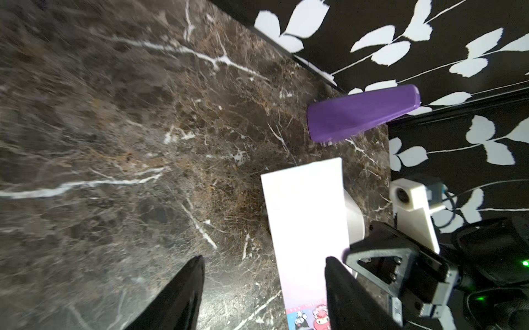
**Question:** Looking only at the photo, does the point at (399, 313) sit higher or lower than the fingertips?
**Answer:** lower

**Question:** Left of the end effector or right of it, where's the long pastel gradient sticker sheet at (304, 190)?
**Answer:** right

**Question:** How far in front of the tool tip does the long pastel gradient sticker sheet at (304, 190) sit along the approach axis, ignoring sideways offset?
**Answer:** 108 mm

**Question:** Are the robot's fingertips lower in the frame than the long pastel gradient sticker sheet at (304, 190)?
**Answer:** yes

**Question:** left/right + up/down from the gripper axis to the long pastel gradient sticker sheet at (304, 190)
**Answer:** right by 49 mm, down by 34 mm

